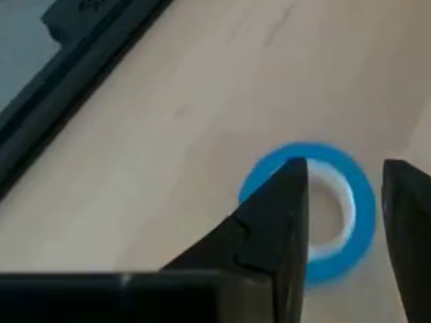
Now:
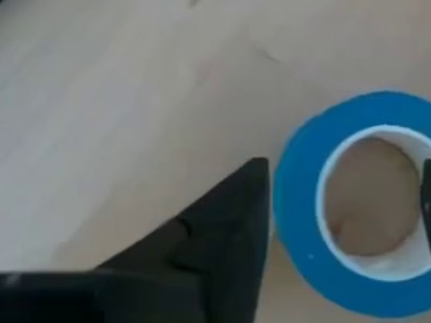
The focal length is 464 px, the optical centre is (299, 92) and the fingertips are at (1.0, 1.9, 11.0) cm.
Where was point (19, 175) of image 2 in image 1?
[81, 230]
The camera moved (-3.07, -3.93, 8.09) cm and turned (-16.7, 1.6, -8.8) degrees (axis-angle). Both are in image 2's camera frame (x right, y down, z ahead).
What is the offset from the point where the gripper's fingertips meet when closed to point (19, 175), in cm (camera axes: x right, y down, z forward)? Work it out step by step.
Match in image 1: (81, 230)
Lens distortion: small
Without the rotation = (81, 230) rotated by (16.7, -1.6, 8.8) degrees = (64, 57)
Parallax in y = 57 - 175 = -118 px
Pixels from centre = 57 - 92 = -35 px
Depth = (focal length * move down - pixels from centre * move ahead) / parallax = (464 * (-3.93) - (-35) * 8.09) / (-118) = (-1823.52 - (-283.15)) / (-118) = -1540.37 / (-118) = 13.1 cm
Right of the camera = (x - centre x) * depth / focal length = (19 - 299) * 13.1 / 464 = -7.9 cm
Down from the camera = (y - centre y) * depth / focal length = (175 - 92) * 13.1 / 464 = 2.3 cm
Offset = (right, down, depth) - fingertips = (-7.9, 2.3, 13.1) - (1.0, 1.9, 11.0) = (-8.9, 0.4, 2.1) cm
Between the fingers? no
